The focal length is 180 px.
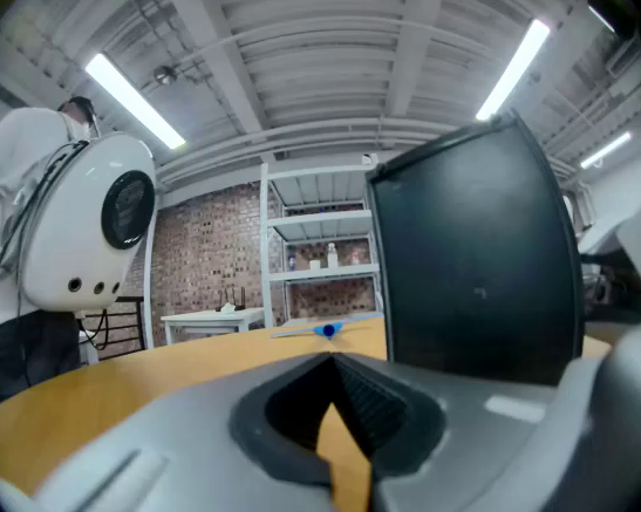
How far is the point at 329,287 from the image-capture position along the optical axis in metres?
1.84

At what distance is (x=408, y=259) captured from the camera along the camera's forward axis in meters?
0.16

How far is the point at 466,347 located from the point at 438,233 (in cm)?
9.7

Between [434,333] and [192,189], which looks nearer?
[434,333]

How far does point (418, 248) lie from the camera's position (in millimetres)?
148

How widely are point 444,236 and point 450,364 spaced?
0.11 meters

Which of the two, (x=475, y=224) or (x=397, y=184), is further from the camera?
(x=397, y=184)

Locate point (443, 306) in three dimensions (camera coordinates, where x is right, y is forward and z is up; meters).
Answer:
(0.104, 0.128, -0.041)

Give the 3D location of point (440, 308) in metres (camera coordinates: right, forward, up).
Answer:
(0.102, 0.130, -0.043)

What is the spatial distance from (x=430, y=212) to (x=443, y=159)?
0.160 ft

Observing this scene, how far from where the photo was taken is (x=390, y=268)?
6.70 inches

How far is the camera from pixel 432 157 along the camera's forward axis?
0.443 ft

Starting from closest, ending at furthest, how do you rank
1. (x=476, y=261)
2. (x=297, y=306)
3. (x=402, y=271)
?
(x=476, y=261)
(x=402, y=271)
(x=297, y=306)

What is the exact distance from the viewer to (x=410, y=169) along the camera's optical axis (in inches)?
6.03

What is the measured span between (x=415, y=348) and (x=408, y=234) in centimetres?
10.8

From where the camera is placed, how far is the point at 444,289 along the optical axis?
0.13 m

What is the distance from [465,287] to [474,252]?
0.03 meters

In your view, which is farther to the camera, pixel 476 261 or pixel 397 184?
pixel 397 184

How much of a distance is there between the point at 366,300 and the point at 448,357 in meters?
1.76

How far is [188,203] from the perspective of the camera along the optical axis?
2280 mm

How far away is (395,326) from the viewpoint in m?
0.16

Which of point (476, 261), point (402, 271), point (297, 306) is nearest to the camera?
point (476, 261)

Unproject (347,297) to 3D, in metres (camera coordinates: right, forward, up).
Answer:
(0.285, 1.811, -0.430)
